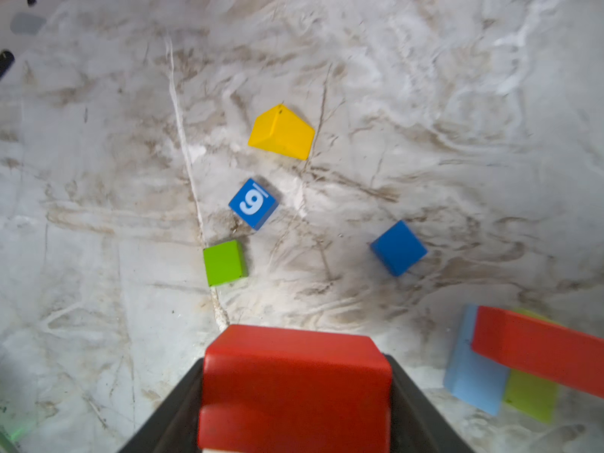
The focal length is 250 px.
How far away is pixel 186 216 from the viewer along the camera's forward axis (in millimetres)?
229

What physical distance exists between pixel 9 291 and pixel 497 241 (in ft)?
1.43

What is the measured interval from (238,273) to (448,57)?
261 mm

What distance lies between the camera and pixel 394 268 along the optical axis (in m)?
0.19

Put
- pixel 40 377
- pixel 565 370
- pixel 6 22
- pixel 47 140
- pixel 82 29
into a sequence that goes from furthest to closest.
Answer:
pixel 6 22 → pixel 82 29 → pixel 47 140 → pixel 40 377 → pixel 565 370

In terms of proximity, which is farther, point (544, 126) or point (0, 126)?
point (0, 126)

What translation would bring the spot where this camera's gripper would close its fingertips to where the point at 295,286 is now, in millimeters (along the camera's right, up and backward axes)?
(-2, 3, -116)

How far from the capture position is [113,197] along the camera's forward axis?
0.784 feet

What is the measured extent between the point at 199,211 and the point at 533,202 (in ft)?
0.92

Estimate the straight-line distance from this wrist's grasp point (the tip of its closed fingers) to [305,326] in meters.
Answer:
0.11

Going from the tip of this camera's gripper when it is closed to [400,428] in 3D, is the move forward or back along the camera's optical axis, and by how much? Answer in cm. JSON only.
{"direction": "back", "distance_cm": 1.7}

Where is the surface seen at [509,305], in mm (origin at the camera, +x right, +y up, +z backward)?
(155, -56, -196)

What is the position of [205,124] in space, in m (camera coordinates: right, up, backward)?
(-0.095, 0.093, -0.244)

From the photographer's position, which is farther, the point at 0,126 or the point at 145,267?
the point at 0,126

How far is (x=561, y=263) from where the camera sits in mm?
198

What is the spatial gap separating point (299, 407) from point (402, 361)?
0.14 metres

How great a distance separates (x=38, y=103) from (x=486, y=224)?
456mm

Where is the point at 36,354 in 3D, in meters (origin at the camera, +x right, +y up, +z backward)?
(-0.237, -0.107, -0.219)

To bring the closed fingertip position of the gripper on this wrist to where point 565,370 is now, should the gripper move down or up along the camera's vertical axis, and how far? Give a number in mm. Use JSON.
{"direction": "down", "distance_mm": 26}

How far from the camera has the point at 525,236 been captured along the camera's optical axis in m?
0.20

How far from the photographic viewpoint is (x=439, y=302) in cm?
20.0

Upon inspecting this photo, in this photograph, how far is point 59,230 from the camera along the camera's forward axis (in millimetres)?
238

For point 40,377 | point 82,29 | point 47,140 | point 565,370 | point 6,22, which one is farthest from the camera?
point 6,22

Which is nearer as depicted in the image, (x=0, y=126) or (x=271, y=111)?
(x=271, y=111)

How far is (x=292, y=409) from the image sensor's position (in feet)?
0.26

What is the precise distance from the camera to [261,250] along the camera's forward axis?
218 mm

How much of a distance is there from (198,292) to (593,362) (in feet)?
0.86
